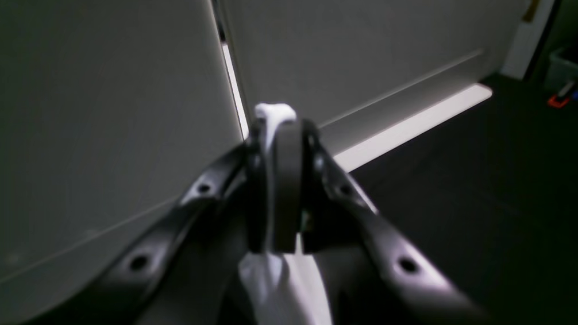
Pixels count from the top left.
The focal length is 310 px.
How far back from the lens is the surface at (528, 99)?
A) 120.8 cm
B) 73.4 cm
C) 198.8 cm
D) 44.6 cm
B
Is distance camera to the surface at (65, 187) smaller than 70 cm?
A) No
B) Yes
B
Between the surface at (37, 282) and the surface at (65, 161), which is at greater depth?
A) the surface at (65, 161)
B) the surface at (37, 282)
B
